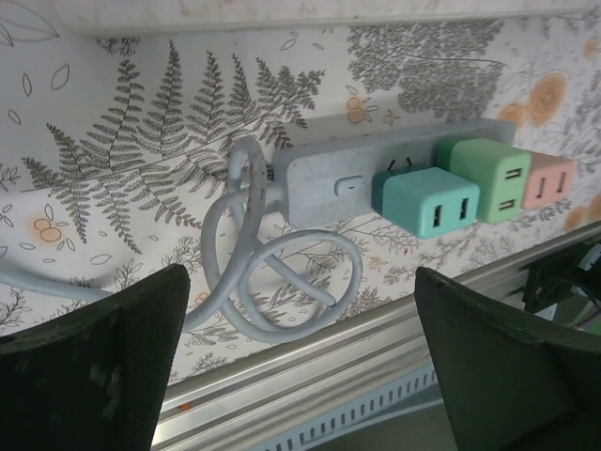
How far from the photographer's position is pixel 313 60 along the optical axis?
0.20 metres

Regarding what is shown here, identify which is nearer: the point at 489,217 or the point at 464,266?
the point at 489,217

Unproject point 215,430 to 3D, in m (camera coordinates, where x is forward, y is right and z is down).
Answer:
(0.293, -0.065, 0.164)

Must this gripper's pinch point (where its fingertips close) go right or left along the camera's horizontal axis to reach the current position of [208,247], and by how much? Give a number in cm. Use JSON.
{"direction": "left", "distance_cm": 4.4}

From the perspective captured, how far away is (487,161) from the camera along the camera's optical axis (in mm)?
191

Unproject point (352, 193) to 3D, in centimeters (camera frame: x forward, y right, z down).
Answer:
(21.4, 3.2, -1.9)

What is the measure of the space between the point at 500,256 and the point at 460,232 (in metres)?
0.07

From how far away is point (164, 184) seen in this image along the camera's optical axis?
19.8 cm

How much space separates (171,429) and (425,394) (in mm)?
273

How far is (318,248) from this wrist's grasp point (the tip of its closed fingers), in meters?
0.11

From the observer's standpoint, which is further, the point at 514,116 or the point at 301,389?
the point at 301,389

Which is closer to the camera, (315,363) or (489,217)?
(489,217)

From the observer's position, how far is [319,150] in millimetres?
204

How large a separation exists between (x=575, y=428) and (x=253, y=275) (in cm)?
19.7

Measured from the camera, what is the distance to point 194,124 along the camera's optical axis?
0.19m

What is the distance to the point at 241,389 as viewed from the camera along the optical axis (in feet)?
0.94

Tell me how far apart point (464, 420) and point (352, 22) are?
0.560ft

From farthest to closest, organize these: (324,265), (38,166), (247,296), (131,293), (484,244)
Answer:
(484,244) > (324,265) > (247,296) > (38,166) > (131,293)

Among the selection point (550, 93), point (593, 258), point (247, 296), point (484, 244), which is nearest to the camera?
point (247, 296)

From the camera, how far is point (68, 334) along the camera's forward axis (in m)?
0.08

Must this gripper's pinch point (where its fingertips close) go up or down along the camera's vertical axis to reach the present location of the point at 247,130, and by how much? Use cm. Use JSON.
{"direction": "up", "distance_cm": 7.2}

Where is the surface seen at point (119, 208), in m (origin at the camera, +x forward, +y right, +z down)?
(0.194, -0.094, -0.010)

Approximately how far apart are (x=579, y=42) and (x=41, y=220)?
388 mm

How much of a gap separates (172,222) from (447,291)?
0.499 ft

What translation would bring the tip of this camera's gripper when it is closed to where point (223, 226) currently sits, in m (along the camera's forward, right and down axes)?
(0.073, -0.046, -0.018)

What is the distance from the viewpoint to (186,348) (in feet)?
0.81

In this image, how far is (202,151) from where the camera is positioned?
0.655 ft
